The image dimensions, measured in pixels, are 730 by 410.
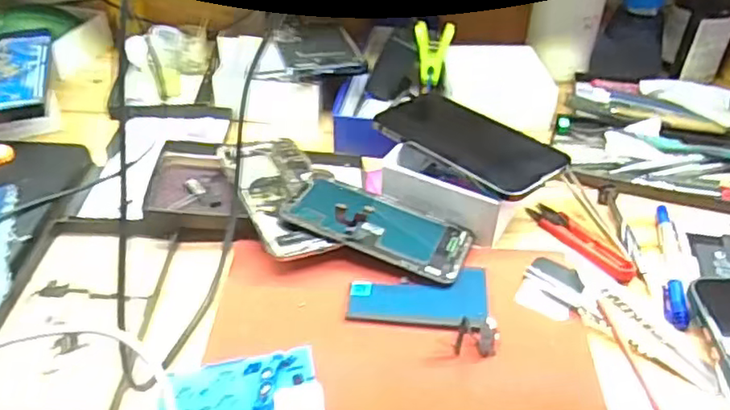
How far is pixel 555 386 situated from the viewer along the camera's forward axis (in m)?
0.376

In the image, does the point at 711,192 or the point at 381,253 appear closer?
the point at 381,253

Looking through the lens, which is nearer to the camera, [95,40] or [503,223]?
[503,223]

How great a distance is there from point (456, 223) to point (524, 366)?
12.8 centimetres

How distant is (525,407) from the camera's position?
1.201 feet

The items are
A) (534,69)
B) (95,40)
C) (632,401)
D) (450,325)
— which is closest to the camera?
(632,401)

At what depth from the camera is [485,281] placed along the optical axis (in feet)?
1.444

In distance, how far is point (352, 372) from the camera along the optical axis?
0.385 metres

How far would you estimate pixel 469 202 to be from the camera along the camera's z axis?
475mm

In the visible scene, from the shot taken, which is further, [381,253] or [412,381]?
[381,253]

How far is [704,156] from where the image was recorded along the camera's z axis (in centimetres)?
55.6

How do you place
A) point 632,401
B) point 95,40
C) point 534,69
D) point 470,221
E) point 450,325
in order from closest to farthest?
point 632,401 → point 450,325 → point 470,221 → point 534,69 → point 95,40

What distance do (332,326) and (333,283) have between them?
0.037 m

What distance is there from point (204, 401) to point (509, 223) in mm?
275

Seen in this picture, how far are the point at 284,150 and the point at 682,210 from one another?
0.331m

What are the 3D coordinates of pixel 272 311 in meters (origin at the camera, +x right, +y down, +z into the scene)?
(-0.063, 0.072, 0.425)

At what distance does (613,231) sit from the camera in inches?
19.04

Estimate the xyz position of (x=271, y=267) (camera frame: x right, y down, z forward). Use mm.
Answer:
(-68, 45, 453)

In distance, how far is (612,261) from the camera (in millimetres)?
463

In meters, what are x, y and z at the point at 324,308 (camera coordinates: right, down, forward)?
(-0.027, 0.071, 0.426)

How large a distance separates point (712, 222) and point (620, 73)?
9.37 inches

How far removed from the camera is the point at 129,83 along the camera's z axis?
66.1 cm

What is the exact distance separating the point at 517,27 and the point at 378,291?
445 mm
